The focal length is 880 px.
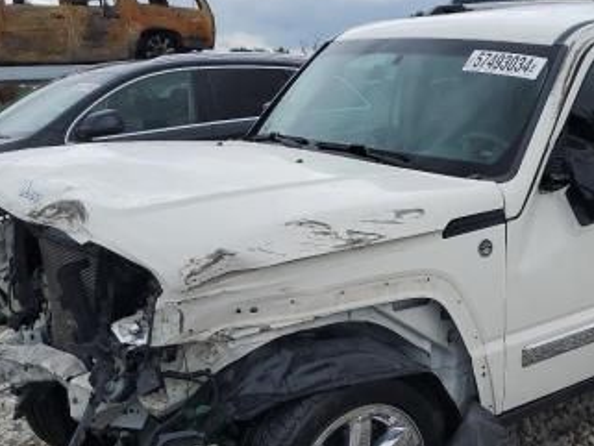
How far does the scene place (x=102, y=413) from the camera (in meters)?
2.68

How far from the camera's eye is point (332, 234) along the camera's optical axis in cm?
266

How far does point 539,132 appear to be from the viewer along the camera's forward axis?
319cm

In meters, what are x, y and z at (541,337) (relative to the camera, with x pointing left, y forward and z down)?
(-0.93, 3.24, 0.43)

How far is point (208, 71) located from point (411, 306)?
4374 mm

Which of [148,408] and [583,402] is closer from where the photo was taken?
[148,408]

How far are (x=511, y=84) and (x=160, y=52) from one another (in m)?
10.5

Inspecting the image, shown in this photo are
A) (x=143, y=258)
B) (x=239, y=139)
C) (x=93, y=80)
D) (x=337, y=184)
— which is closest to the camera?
(x=143, y=258)

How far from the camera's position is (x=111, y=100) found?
6.67 m

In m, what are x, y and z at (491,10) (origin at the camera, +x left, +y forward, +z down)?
(-0.96, 4.32, -1.05)

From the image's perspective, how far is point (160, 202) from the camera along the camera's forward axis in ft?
8.96

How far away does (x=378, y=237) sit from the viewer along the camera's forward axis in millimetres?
2727

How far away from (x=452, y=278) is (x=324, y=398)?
24.4 inches

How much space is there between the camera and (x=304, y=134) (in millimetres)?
3987

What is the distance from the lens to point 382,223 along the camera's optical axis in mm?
2758

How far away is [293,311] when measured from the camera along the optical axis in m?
2.71

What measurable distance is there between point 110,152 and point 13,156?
15.6 inches

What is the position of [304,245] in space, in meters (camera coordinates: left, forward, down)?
(-0.02, 2.62, 0.07)

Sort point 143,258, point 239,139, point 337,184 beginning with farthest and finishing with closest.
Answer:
point 239,139
point 337,184
point 143,258

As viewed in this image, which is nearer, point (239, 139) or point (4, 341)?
point (4, 341)

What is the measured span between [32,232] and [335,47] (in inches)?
72.5

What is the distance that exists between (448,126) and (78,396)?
66.3 inches

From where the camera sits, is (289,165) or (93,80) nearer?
(289,165)
